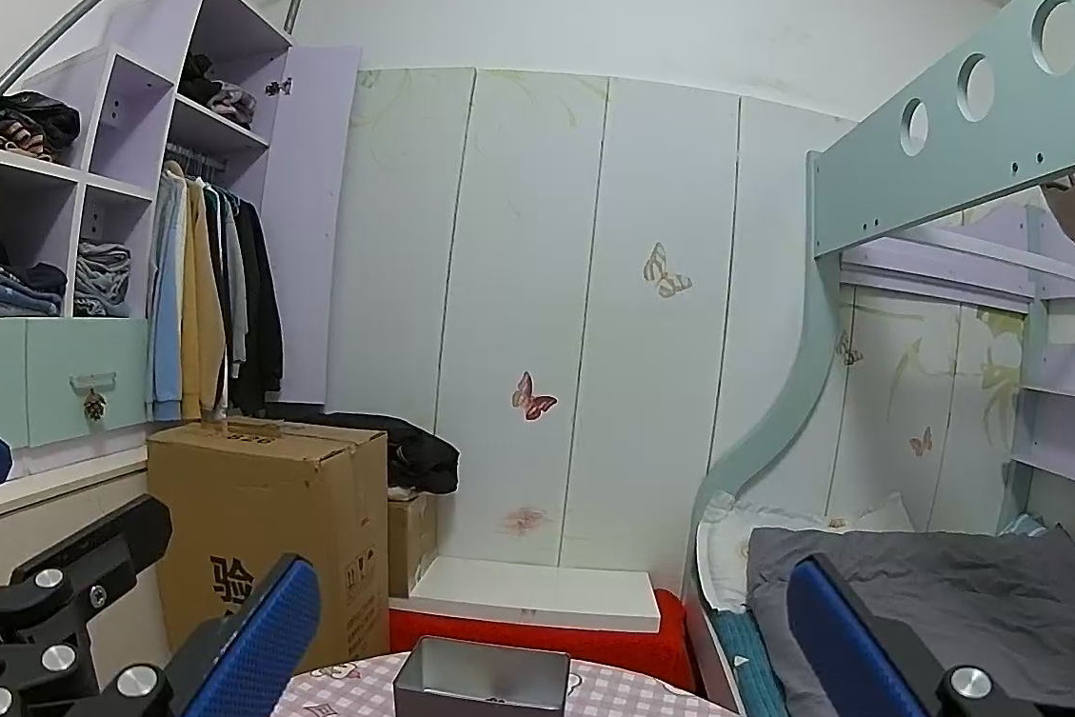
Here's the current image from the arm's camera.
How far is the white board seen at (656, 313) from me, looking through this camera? 161.2 centimetres
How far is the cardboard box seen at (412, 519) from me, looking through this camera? 142.0 centimetres
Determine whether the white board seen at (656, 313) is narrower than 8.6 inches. no
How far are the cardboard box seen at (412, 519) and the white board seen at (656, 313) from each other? 85.2 centimetres
